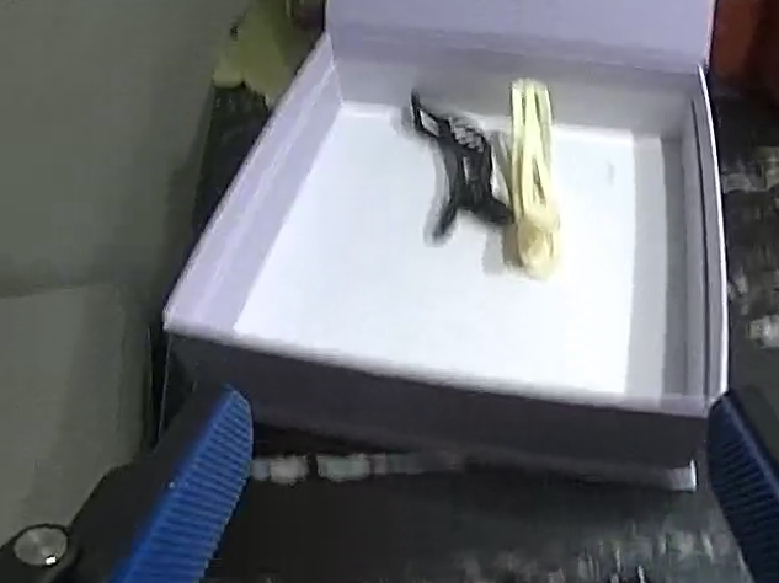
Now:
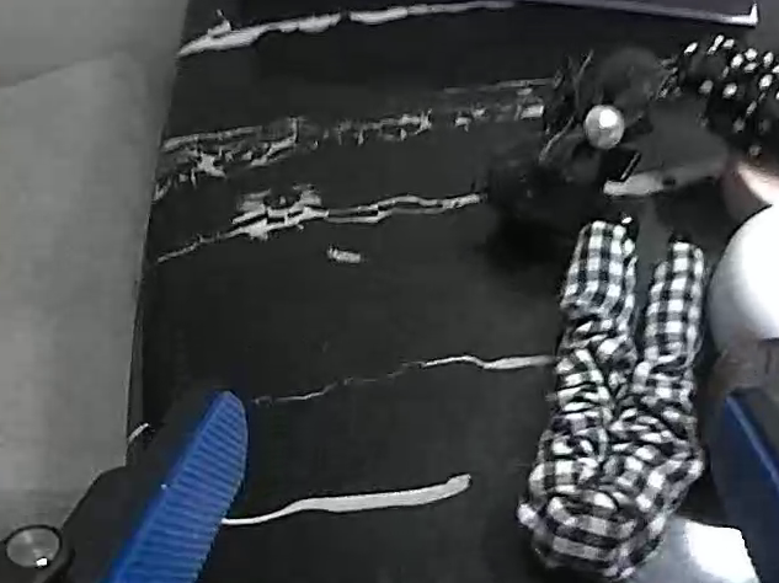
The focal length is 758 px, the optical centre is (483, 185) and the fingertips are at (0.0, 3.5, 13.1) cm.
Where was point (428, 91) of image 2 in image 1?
[387, 558]
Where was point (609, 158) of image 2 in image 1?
out of view
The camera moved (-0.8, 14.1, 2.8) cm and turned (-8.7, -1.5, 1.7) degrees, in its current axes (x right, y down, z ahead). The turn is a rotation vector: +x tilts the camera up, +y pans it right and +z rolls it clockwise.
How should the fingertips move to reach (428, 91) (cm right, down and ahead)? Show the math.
In image 1: (387, 558)
Lens distortion: too large to triangulate
Depth by eye ≈ 26.4 cm
Right of the camera = (x - centre x) × depth / focal length = (428 - 483) × 26.4 / 758 = -1.9 cm
Down from the camera = (y - centre y) × depth / focal length = (91 - 185) × 26.4 / 758 = -3.3 cm
Offset = (right, down, depth) - fingertips = (-1.9, -3.3, 26.4) - (0.0, 3.5, 13.1) = (-1.9, -6.8, 13.3) cm
Between the fingers? no
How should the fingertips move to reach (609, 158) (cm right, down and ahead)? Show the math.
In image 1: out of view, so can't triangulate
Depth by eye ≈ 20.7 cm
Right of the camera = (x - centre x) × depth / focal length = (609 - 483) × 20.7 / 758 = 3.4 cm
Down from the camera = (y - centre y) × depth / focal length = (158 - 185) × 20.7 / 758 = -0.7 cm
Offset = (right, down, depth) - fingertips = (3.4, -0.7, 20.7) - (0.0, 3.5, 13.1) = (3.4, -4.2, 7.6) cm
Between the fingers? no
